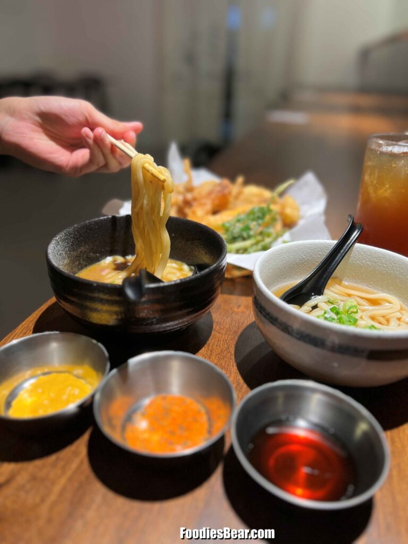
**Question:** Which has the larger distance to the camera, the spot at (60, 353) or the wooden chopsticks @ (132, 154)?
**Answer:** The wooden chopsticks @ (132, 154).

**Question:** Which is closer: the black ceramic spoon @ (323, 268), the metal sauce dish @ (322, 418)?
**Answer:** The metal sauce dish.

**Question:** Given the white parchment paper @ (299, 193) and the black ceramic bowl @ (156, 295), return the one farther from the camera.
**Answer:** The white parchment paper.

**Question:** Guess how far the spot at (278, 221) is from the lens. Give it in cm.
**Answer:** 68.0 cm.

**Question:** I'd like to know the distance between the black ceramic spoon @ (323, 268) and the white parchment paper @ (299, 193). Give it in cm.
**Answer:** 33.9 cm.

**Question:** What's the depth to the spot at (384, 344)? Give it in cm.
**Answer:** 36.3 cm.

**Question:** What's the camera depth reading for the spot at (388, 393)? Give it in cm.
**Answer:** 41.6 cm.

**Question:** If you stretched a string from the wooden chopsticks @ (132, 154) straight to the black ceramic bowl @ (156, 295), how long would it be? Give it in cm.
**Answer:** 15.5 cm.

